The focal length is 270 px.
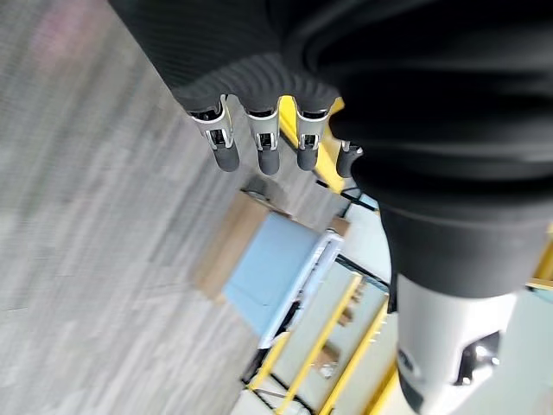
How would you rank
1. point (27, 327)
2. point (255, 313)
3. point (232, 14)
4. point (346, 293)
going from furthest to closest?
point (346, 293)
point (255, 313)
point (27, 327)
point (232, 14)

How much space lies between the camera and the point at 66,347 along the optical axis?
0.698 m

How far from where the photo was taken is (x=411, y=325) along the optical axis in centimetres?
6.9

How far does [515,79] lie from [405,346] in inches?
2.50

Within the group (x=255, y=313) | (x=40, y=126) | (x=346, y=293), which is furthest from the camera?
(x=346, y=293)

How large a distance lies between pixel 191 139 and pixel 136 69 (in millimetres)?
204

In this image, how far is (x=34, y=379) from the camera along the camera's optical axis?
0.668 m

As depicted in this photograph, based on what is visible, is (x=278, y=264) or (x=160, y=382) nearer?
(x=278, y=264)

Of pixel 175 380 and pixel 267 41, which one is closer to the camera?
pixel 267 41

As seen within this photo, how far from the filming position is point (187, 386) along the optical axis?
1353mm

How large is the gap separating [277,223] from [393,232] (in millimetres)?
848

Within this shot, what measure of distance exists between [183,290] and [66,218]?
0.491 metres

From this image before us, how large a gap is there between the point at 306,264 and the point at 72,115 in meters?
0.664

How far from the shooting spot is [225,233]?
3.150ft

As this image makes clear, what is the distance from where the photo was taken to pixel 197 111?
11.1cm

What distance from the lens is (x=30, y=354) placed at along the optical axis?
2.061 ft

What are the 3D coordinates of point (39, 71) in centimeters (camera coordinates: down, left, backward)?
(-23.3, 37.3, -41.1)

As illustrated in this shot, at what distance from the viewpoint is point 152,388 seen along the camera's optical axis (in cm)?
110.5

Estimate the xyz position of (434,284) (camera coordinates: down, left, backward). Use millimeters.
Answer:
(14, -34, -60)

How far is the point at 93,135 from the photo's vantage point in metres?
0.517

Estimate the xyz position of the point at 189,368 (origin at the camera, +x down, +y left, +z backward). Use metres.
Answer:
(0.689, 0.439, -1.283)

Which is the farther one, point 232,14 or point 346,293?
point 346,293

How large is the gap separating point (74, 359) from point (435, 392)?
964 millimetres
